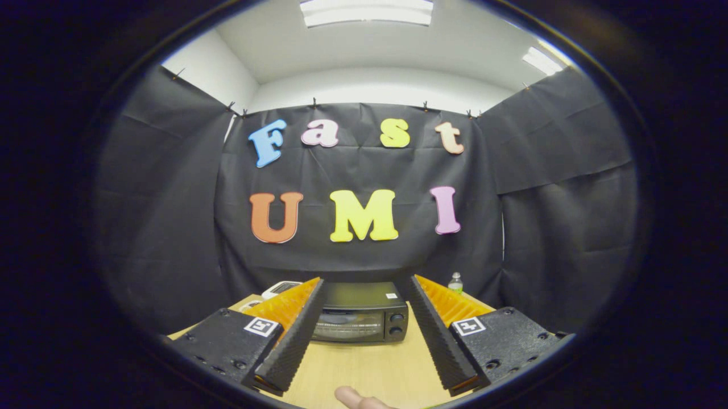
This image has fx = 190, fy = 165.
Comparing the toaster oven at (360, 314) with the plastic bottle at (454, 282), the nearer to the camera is the toaster oven.
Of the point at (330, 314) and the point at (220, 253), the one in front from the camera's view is the point at (330, 314).
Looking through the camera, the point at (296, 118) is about 41.7 in away.
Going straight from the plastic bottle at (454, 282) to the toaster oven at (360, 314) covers 15.3 in.
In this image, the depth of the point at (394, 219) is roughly 36.5 in.
